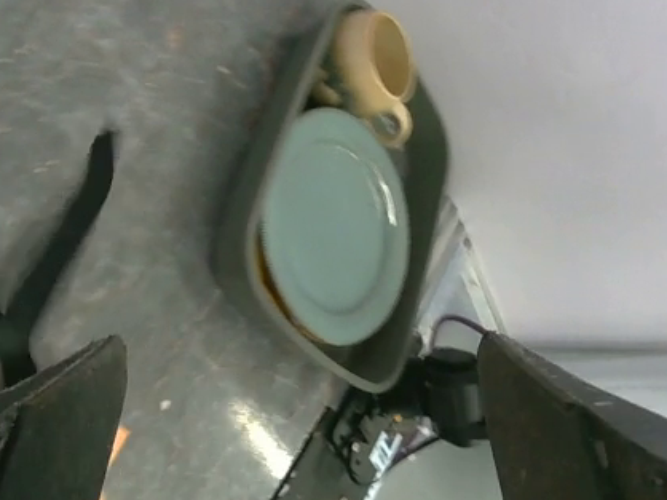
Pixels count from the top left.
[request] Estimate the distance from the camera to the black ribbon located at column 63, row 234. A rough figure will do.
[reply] about 413 mm
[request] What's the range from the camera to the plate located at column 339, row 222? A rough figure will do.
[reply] about 609 mm
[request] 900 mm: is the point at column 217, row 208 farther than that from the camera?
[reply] no
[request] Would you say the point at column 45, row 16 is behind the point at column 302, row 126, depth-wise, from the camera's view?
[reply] no
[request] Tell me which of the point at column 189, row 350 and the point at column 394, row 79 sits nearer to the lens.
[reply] the point at column 189, row 350
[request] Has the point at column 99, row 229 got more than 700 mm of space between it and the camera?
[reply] no
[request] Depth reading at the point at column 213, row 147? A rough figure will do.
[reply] about 530 mm
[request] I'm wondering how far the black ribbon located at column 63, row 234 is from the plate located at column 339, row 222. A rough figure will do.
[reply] about 271 mm
